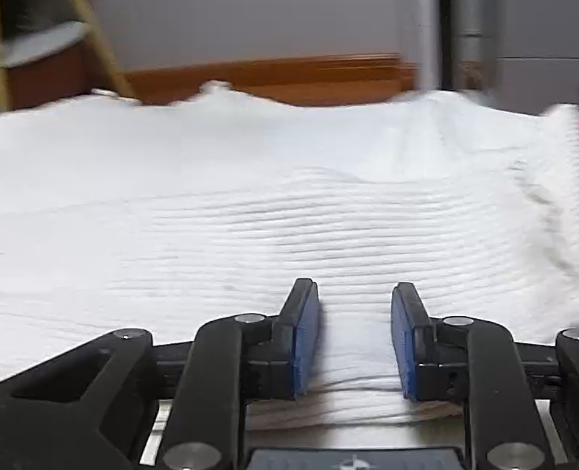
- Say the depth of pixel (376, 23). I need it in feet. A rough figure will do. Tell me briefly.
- That's 5 ft.
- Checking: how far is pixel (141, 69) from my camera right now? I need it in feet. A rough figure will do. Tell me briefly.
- That's 6 ft.
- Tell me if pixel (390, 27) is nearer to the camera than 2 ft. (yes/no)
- No.
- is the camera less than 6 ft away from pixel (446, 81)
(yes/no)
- Yes.
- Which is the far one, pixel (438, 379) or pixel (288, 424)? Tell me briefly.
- Pixel (288, 424).
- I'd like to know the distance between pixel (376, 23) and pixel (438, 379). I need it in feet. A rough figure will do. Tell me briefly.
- It comes to 5 ft.
